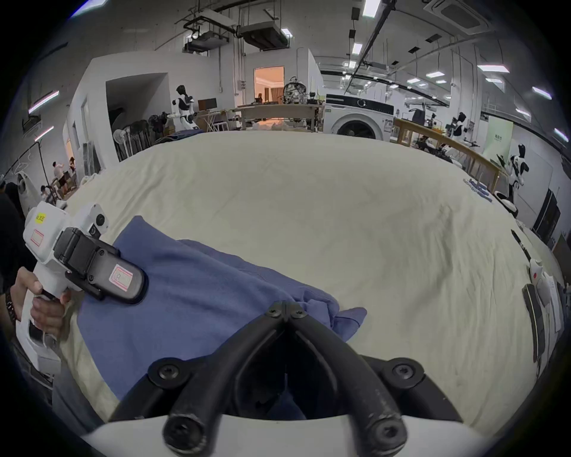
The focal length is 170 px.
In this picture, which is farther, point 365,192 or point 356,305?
point 365,192

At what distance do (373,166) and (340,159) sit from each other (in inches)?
3.71

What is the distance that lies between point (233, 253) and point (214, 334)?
9.1 centimetres

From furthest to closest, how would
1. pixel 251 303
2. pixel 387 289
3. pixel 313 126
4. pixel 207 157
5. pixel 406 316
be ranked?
1. pixel 313 126
2. pixel 207 157
3. pixel 251 303
4. pixel 387 289
5. pixel 406 316

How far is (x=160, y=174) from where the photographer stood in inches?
14.29

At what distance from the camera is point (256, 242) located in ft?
0.614

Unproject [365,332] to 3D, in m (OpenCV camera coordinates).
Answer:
(0.064, 0.083, 0.109)

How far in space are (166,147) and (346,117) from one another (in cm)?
131.4

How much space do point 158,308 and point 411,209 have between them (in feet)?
1.351

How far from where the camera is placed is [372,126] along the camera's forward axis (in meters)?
1.132

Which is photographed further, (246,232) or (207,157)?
(207,157)

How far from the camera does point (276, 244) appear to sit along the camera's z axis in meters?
0.186

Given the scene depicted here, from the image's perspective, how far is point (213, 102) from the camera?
4.248 m

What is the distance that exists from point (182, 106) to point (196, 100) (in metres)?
2.040

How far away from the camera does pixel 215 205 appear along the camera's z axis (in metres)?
0.247

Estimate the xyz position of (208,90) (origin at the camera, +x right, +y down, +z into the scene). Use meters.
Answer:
(-2.617, -4.718, 4.094)

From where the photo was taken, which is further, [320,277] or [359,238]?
[359,238]

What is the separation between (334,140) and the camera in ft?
2.126

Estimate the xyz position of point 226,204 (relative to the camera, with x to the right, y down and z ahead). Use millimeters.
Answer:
(-91, -36, 247)

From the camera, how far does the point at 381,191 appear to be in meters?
0.283

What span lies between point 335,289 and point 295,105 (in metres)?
1.576

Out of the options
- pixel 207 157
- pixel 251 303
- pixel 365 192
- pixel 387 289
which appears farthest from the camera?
pixel 207 157

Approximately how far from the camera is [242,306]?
171 mm
